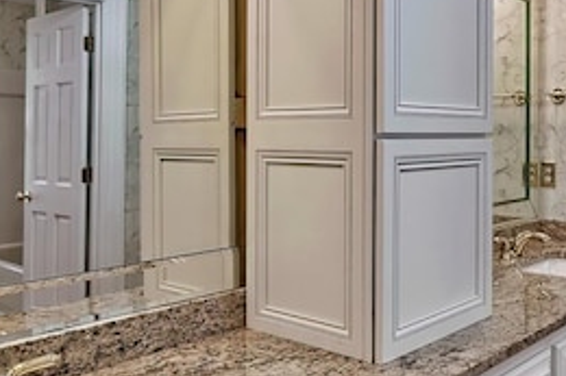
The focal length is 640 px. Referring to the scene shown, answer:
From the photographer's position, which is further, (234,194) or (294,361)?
(234,194)

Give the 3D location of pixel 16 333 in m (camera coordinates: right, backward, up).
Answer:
(-0.49, -1.31, -0.27)

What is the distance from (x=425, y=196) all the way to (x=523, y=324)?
0.44 meters

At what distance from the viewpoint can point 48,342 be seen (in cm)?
132

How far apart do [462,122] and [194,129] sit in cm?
65

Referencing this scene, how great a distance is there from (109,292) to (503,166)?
5.52 ft

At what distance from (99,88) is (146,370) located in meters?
0.62

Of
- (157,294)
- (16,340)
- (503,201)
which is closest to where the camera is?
(16,340)

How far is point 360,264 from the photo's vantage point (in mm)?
1334

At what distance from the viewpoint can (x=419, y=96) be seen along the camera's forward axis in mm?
1374

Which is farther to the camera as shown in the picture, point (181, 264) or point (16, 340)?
point (181, 264)

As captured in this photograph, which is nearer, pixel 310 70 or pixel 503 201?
pixel 310 70

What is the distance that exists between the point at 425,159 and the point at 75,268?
79 cm

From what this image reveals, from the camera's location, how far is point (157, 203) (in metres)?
1.59

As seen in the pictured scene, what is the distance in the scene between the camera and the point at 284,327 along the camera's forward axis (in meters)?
1.52

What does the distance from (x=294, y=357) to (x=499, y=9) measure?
1.74m

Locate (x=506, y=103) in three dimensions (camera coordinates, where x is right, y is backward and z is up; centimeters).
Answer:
(93, -254, 35)

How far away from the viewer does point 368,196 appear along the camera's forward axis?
1.31 meters

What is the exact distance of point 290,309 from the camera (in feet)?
4.92

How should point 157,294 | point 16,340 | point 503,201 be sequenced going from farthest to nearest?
point 503,201
point 157,294
point 16,340

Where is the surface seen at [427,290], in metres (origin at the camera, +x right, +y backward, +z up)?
(0.33, -1.44, -0.23)

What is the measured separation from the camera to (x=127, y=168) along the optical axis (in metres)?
1.56

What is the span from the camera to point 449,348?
1.40 m
